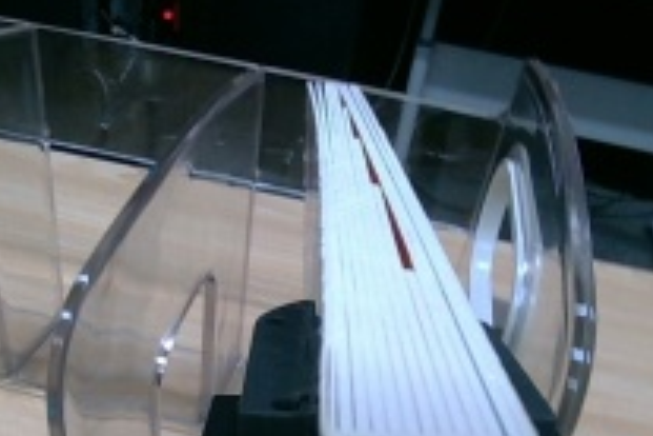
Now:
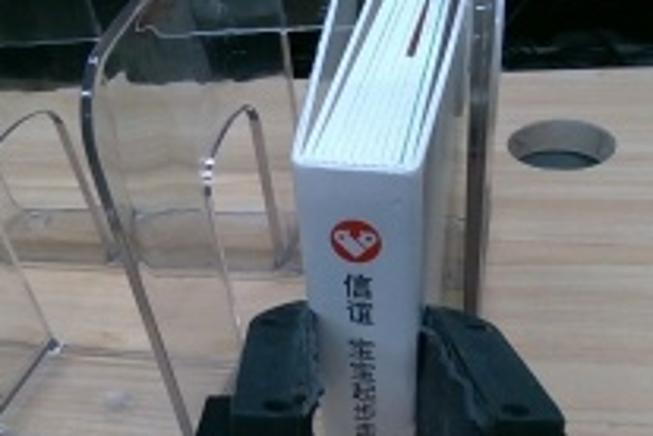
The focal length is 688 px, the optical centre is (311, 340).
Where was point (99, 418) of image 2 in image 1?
out of view
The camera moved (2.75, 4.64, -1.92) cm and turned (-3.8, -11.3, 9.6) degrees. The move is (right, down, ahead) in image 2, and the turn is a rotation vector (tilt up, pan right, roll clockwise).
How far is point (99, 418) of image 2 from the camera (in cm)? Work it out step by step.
Match in image 1: out of view, so can't triangulate
Estimated depth ≈ 23.9 cm
